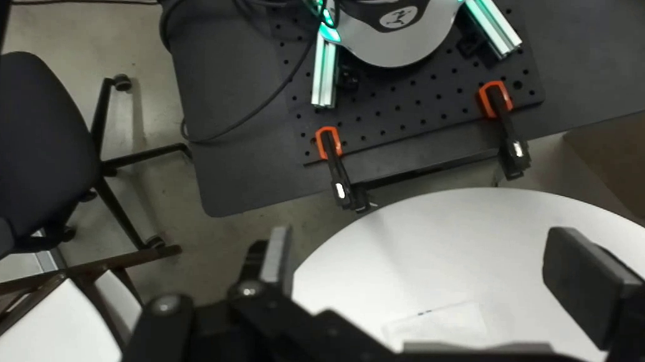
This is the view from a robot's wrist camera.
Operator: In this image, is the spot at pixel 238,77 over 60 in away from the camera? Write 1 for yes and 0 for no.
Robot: 0
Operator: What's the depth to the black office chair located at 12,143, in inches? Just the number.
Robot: 52.9
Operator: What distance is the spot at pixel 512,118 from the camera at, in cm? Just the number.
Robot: 56.2
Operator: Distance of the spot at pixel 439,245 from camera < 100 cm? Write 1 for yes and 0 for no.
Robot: 1
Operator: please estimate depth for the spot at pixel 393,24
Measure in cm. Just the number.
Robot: 46.9
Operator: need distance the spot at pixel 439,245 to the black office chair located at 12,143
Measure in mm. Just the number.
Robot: 1254
